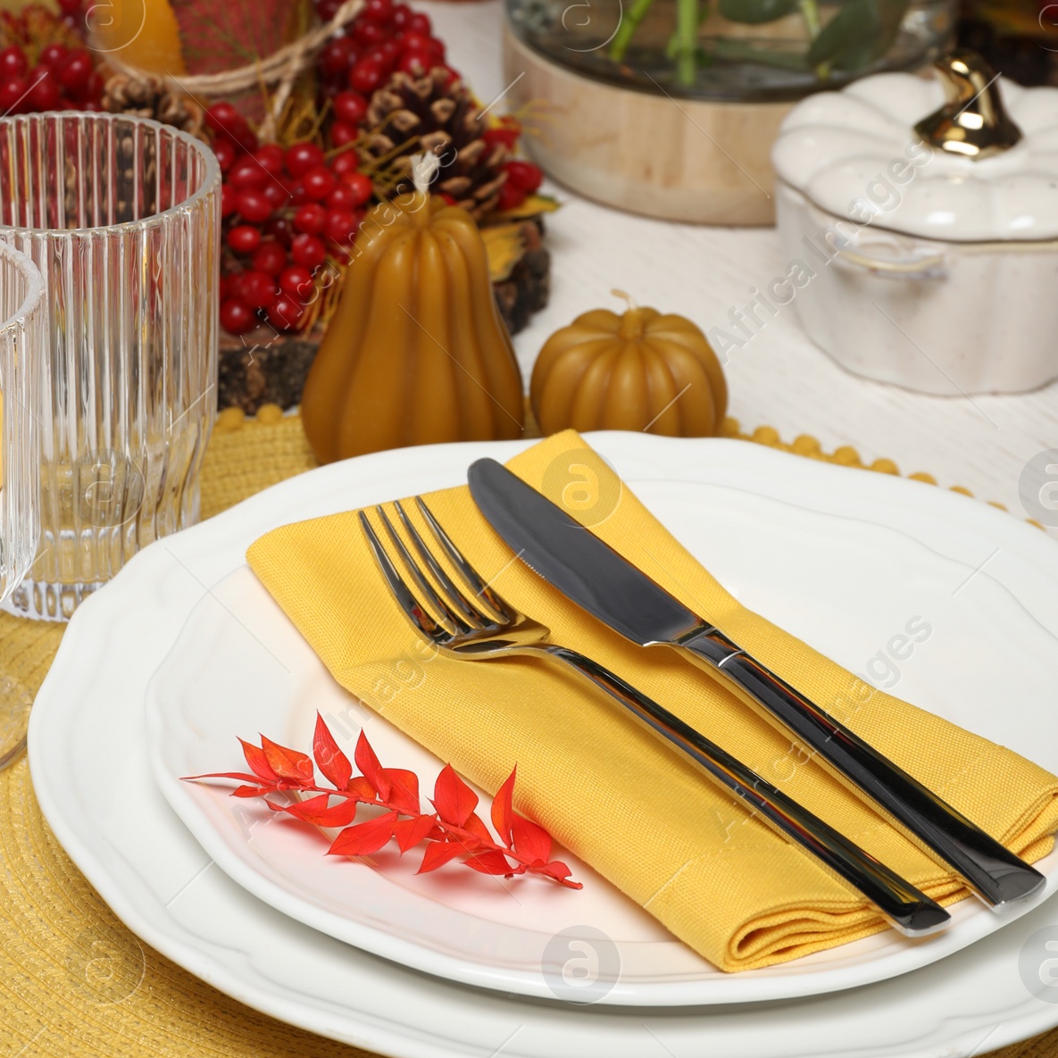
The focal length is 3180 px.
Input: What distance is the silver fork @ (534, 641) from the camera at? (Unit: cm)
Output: 86.0
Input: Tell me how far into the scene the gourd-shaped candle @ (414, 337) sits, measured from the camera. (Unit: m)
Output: 0.962
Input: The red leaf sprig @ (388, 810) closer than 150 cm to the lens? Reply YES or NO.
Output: YES
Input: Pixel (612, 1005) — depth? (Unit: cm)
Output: 75.5
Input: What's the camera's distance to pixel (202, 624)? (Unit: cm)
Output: 86.7
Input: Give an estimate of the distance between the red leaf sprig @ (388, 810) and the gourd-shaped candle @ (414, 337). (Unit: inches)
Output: 7.6
